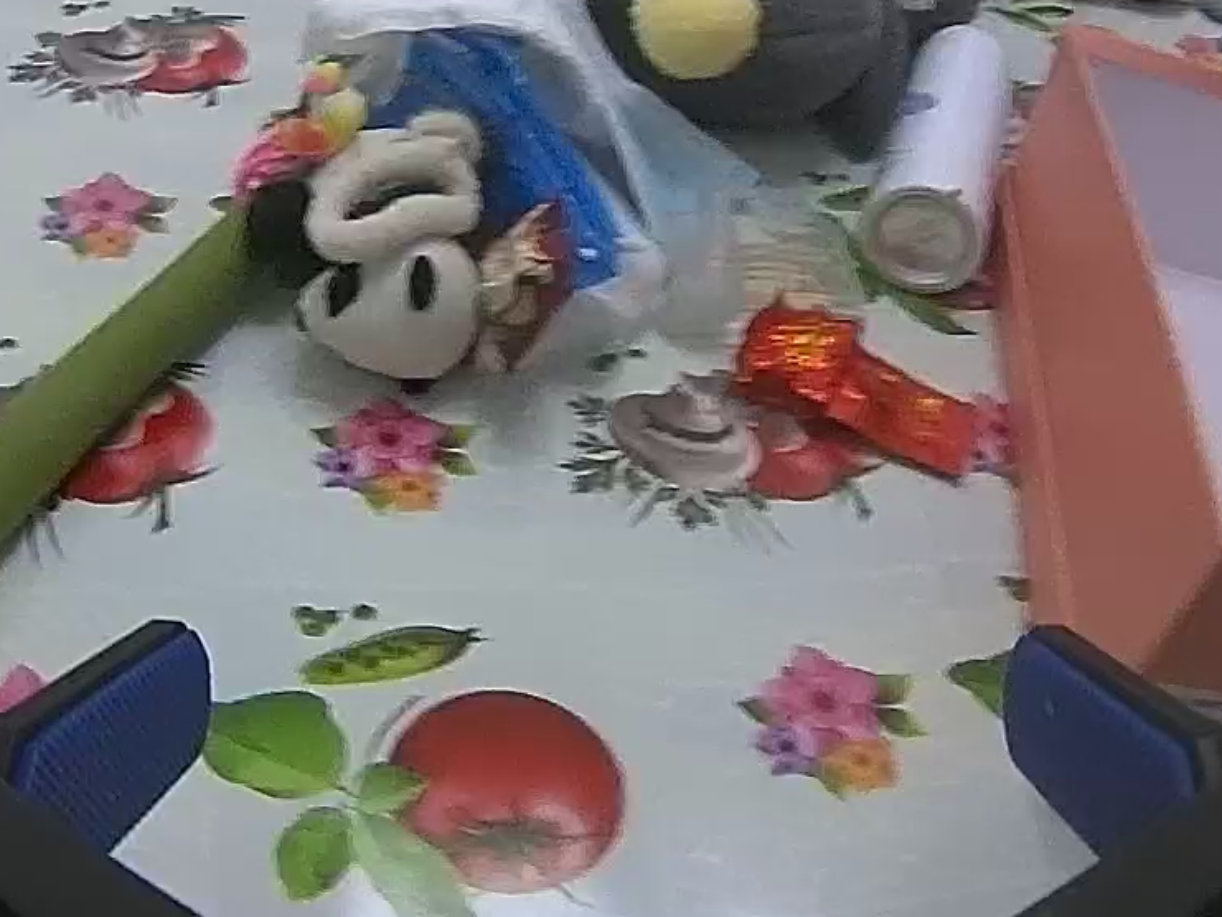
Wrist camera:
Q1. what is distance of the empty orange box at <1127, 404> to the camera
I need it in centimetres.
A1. 38.9

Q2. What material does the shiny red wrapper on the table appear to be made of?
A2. Metallic foil or plastic

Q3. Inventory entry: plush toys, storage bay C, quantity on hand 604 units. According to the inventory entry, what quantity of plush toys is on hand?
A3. 604 units

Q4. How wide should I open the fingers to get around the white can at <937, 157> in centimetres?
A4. 5.3

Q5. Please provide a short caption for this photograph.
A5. Robot gripper above a patterned tablecloth with assorted objects

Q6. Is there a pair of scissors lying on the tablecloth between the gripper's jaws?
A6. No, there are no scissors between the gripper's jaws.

